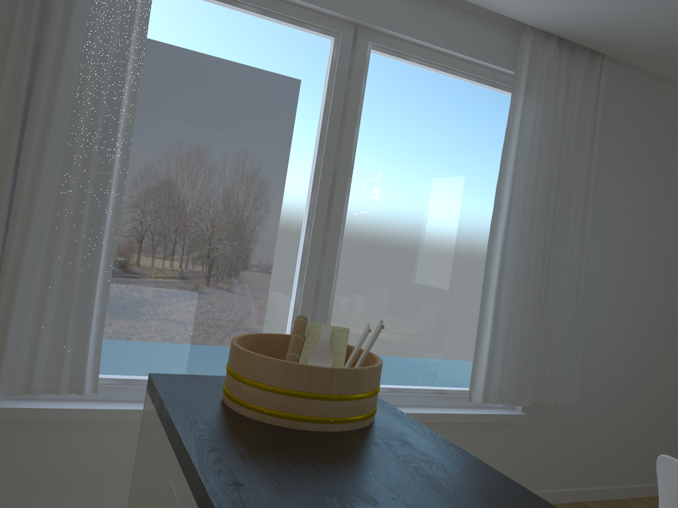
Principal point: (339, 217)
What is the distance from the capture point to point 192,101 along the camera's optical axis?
8.72 ft

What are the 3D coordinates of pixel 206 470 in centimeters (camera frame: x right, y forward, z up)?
(-22, 97, -42)

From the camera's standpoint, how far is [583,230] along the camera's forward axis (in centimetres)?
350

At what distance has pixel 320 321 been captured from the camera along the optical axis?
2916 mm

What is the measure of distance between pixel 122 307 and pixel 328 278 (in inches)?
38.2

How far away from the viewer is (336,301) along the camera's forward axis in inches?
118

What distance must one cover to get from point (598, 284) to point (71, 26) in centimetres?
320

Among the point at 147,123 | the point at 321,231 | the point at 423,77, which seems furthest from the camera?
the point at 423,77

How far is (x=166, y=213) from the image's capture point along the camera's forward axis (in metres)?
2.62

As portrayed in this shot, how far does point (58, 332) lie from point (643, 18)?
3.07m

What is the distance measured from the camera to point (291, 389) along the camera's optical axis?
4.12 feet

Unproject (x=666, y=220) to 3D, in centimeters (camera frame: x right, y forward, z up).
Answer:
(218, 389, -2)

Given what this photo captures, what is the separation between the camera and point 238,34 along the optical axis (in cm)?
274

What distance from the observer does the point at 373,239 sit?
3.07m

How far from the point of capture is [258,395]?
1276 mm

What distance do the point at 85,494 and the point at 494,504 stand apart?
2032 millimetres

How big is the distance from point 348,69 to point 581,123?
1478 millimetres

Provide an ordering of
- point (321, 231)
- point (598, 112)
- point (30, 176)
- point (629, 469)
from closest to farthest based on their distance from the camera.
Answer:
point (30, 176) < point (321, 231) < point (598, 112) < point (629, 469)

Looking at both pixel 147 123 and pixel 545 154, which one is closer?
pixel 147 123

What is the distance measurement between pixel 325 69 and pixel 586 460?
2.85 meters

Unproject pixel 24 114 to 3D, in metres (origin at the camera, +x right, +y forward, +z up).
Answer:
(-1.21, 2.26, 0.40)

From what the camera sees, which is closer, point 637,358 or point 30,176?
point 30,176

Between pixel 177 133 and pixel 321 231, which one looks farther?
pixel 321 231
